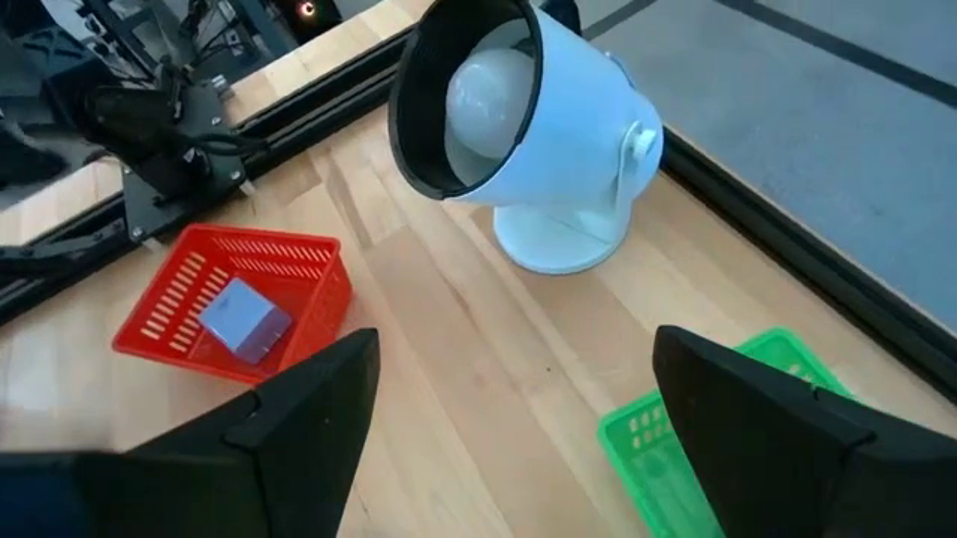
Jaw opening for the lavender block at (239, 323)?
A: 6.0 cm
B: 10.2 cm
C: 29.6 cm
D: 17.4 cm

A

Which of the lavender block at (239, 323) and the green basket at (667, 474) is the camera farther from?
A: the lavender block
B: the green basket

A

